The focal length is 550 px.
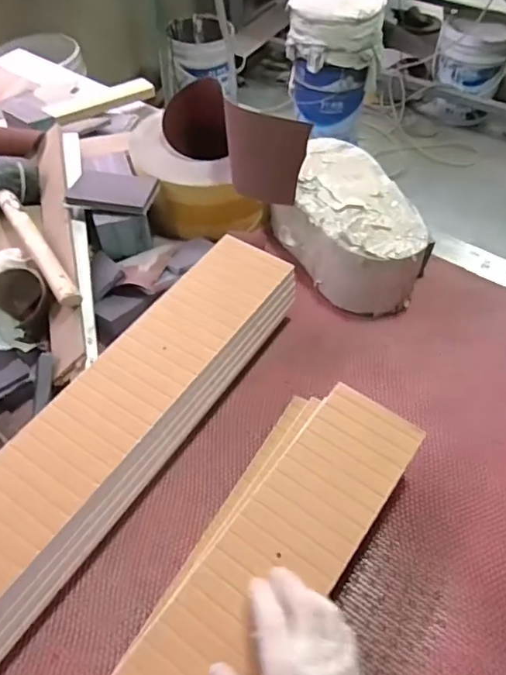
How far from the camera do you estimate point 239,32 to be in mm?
2260

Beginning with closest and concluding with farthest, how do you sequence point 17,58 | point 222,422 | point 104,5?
point 222,422 < point 17,58 < point 104,5

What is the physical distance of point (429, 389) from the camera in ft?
2.378

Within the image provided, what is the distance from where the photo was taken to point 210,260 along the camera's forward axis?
714mm

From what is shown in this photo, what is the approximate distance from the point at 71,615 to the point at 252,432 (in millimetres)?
281

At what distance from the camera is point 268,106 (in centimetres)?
234.9

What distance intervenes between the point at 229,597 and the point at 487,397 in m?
0.416

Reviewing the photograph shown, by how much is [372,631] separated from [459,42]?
79.40 inches

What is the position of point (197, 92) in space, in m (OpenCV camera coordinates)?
(-0.088, -0.385, 0.866)

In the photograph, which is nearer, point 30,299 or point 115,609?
point 115,609

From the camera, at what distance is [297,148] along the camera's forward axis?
730 millimetres

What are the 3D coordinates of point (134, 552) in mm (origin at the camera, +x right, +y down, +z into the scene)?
(-133, 242, 612)

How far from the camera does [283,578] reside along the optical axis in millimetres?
473

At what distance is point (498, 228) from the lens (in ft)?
6.226

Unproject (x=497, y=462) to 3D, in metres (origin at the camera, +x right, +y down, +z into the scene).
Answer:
(0.299, 0.152, 0.659)

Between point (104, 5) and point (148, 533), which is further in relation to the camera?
point (104, 5)

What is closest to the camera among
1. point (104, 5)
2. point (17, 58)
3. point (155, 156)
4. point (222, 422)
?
point (222, 422)

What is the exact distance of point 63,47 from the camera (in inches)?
63.12

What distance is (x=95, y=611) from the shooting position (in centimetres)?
57.4

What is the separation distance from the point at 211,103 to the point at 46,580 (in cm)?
70.9

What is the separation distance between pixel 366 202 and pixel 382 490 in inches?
16.55

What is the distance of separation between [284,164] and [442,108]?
1.638 metres

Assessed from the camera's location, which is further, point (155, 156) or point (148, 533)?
point (155, 156)
